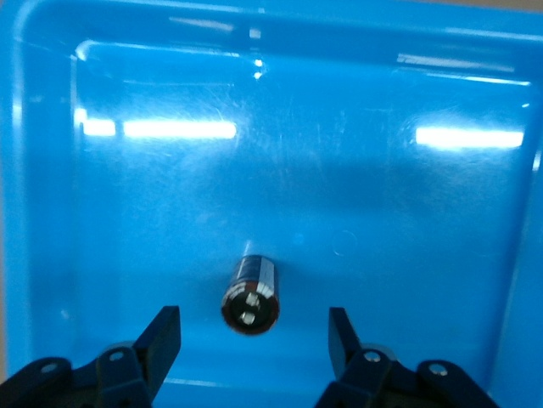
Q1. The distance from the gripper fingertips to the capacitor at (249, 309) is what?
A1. 0.5 in

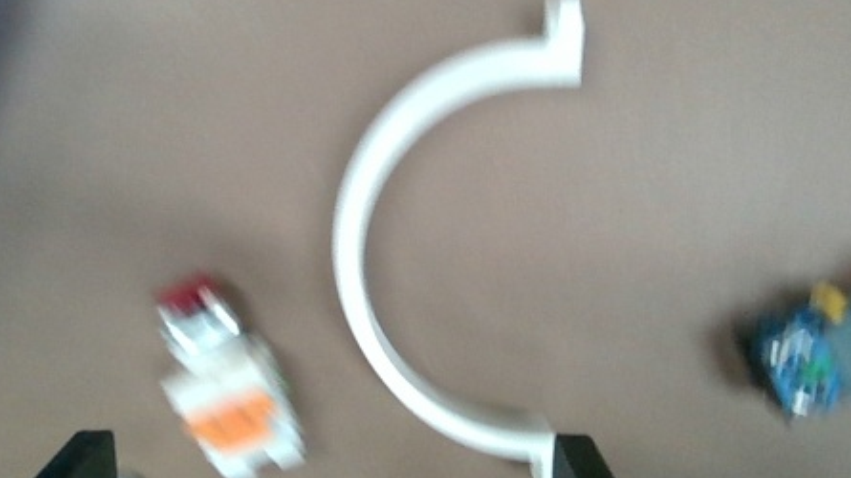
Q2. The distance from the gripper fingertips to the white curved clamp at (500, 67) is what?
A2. 6.7 in

